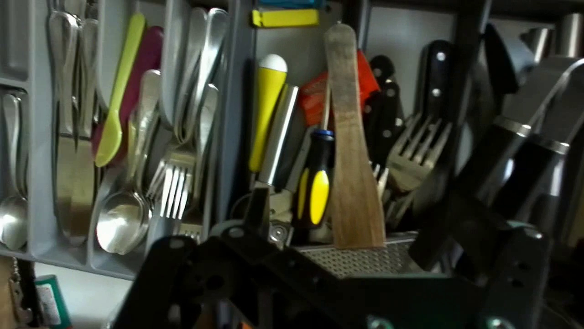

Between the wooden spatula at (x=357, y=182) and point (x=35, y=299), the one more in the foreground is the wooden spatula at (x=357, y=182).
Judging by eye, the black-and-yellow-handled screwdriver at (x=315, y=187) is 31.0 cm from the camera.
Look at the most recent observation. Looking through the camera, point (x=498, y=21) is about 32.0 cm away.
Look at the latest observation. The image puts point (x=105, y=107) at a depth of 33.7 cm.
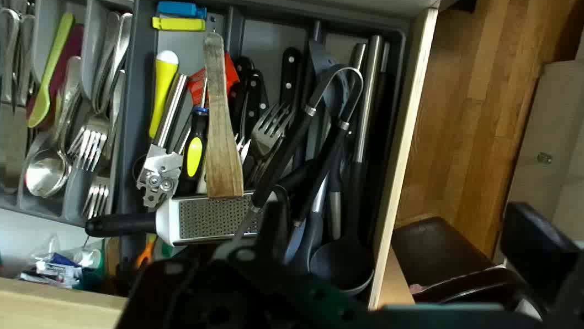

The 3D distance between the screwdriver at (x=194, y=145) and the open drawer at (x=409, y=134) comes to 26.6 cm.
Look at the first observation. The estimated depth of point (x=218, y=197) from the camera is 33.1 cm.
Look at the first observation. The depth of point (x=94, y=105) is 34.6 cm.
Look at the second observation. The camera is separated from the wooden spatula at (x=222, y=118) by 52.2 cm.
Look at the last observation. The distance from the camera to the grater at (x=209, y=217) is 54.2 cm.
